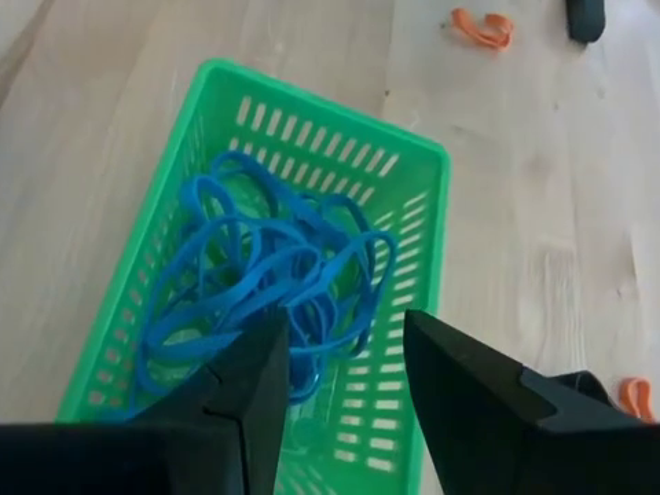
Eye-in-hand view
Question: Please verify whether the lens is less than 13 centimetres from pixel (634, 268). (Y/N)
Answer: N

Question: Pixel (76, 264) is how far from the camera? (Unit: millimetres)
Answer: Pixel (76, 264) sits about 183 millimetres away.

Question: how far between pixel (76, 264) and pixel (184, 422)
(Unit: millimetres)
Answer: The distance is about 157 millimetres.

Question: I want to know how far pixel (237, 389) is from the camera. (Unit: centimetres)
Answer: I'd estimate 6.5 centimetres.

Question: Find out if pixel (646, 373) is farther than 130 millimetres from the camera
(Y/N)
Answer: Y

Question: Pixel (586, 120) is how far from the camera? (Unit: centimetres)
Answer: About 33.9 centimetres from the camera.

